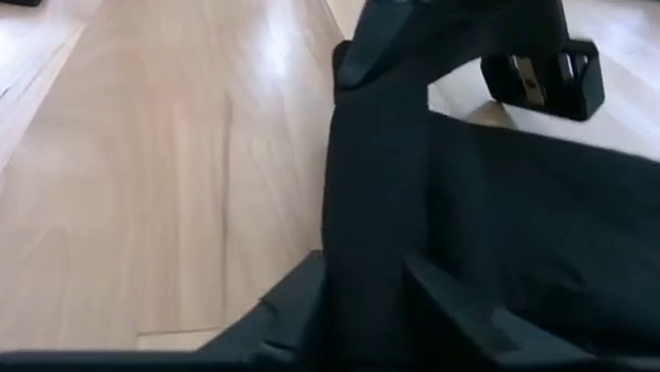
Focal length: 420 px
(1) From the napkin located at column 370, row 238, how far is the spot at column 286, row 216 in centimetres? Reply in plain English.
Solution: Straight-line distance, the napkin located at column 370, row 238 to the spot at column 286, row 216: 3.6 centimetres.
(2) depth from camera for the napkin located at column 370, row 238
Answer in centimetres. Answer in a sentence.
Solution: The range from the camera to the napkin located at column 370, row 238 is 10.5 centimetres.
(3) Depth of the spot at column 383, row 322 from the viewer in centimetres? Answer in a sentence.
Solution: The estimated depth of the spot at column 383, row 322 from the camera is 9.4 centimetres.
